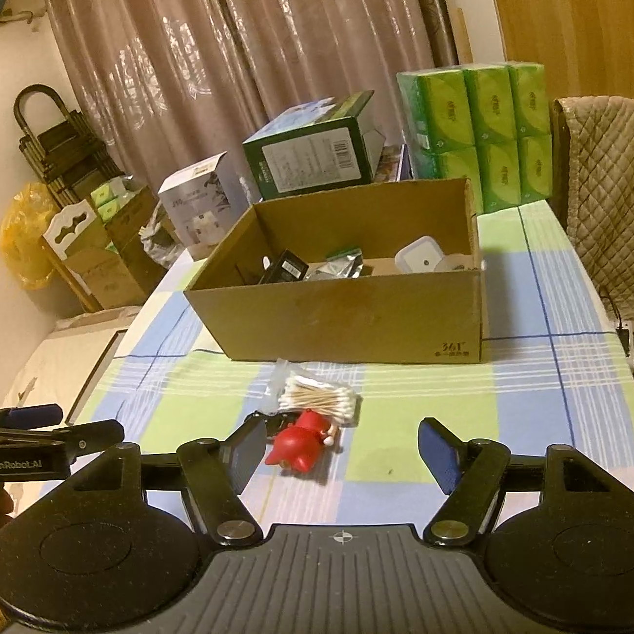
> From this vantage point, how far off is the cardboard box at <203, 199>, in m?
Roughly 0.642 m.
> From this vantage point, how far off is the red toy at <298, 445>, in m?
Roughly 0.327 m.
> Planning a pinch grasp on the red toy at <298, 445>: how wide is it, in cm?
roughly 4.2 cm
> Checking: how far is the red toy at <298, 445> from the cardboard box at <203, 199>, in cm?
Somewhere around 54.0 cm.
